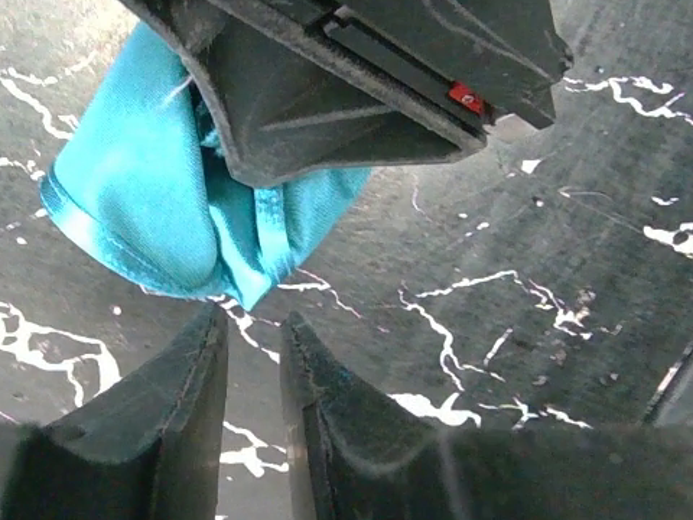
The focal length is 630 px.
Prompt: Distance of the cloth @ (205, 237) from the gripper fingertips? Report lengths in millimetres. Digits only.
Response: 41

